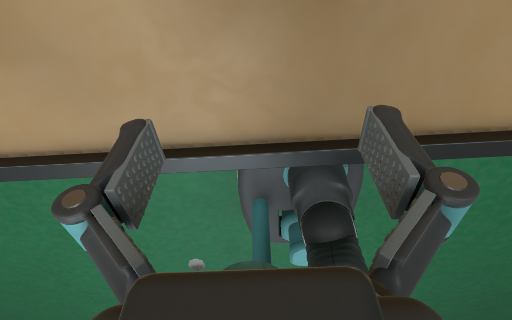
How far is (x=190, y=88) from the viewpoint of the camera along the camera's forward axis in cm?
22.6

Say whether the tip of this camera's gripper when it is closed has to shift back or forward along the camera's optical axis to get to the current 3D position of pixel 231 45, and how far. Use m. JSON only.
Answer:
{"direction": "forward", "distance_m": 0.068}

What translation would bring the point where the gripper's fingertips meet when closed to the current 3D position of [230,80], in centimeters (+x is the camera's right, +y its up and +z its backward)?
(-2.1, 4.9, -8.6)

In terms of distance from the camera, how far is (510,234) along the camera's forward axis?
1.766m

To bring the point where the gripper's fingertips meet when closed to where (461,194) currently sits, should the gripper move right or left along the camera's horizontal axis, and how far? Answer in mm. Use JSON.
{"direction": "right", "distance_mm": 60}

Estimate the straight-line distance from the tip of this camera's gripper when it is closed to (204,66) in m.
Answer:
0.105

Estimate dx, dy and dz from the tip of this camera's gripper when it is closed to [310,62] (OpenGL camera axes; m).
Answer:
(0.039, 0.060, -0.077)

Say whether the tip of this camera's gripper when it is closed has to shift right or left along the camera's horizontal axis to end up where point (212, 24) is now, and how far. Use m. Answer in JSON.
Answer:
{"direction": "left", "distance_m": 0.031}

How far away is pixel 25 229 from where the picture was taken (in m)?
1.687

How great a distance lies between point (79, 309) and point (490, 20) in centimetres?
320.2

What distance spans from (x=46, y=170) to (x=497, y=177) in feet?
5.976

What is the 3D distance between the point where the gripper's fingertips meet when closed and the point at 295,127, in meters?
0.123

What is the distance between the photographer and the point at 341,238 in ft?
1.906

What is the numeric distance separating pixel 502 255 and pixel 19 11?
8.677 feet

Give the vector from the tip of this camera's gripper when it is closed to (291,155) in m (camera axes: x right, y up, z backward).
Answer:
(0.030, -0.009, -0.119)

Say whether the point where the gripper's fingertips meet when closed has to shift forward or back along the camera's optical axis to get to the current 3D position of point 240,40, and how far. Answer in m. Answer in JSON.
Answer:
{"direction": "forward", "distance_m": 0.066}

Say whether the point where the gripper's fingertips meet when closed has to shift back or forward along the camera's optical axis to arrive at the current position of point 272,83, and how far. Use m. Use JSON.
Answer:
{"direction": "forward", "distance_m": 0.088}

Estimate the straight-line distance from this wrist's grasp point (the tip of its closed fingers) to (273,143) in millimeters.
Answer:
127

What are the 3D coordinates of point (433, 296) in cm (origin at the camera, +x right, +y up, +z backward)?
(148.6, -114.3, -238.0)

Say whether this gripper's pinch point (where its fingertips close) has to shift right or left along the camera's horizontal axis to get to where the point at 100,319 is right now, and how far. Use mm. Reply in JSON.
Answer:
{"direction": "left", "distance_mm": 31}
